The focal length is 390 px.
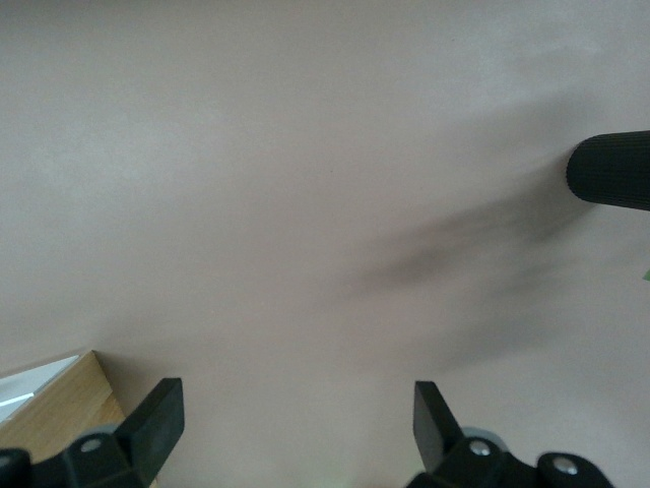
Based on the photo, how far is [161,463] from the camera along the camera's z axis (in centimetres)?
13.2

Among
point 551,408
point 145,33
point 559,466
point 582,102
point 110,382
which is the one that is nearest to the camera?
point 559,466

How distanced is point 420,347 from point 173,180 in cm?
44.3

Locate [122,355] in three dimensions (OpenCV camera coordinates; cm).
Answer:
(-31.2, 16.7, 59.4)

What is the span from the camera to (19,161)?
1.733ft

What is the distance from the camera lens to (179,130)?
1.736 feet

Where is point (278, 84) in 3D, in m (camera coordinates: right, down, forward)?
(-0.065, -0.214, 0.522)

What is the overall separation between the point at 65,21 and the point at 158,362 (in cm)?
48.0

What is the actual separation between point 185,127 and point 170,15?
0.455 ft

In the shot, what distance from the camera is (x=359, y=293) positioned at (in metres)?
0.589

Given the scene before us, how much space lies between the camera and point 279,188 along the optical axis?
1.809 feet

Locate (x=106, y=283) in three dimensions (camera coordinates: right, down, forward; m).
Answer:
(-0.323, 0.055, 0.569)

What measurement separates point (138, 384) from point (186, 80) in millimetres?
455

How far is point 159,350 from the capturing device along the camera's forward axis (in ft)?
1.953

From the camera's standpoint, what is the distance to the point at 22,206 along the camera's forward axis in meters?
0.541

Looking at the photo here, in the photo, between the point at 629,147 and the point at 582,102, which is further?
the point at 582,102

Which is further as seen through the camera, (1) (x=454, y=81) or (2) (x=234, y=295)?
(2) (x=234, y=295)

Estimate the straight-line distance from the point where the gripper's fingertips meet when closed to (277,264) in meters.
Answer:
0.417

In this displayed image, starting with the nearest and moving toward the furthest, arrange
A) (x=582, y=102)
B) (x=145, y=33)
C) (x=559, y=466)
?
(x=559, y=466) → (x=145, y=33) → (x=582, y=102)

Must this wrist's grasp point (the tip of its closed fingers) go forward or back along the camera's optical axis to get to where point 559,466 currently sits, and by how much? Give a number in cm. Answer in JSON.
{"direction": "back", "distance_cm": 6.8}

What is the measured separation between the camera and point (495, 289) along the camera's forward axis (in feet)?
1.959

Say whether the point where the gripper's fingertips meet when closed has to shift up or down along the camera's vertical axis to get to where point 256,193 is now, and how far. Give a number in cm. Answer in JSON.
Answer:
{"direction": "up", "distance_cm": 13.3}

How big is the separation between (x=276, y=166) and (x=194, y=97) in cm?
14.0

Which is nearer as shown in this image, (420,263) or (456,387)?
(420,263)

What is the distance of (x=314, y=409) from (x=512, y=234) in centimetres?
40.8

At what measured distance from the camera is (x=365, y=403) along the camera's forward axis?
2.064ft

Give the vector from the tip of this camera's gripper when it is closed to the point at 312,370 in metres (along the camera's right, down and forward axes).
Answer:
(-0.013, 0.135, 0.449)
